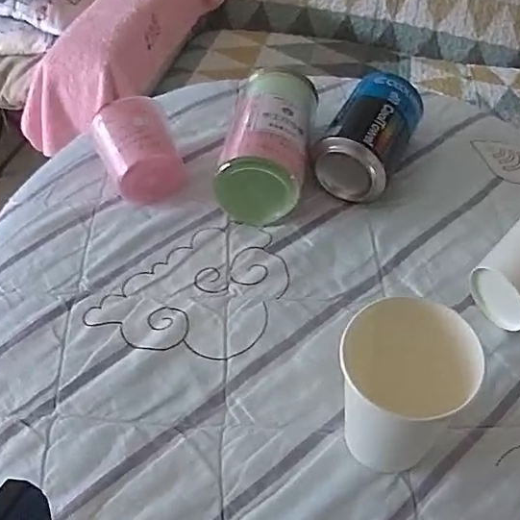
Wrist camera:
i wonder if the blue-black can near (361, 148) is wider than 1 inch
yes
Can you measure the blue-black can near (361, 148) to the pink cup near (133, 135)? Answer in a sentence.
The 3D distance between the blue-black can near (361, 148) and the pink cup near (133, 135) comes to 7.0 inches.
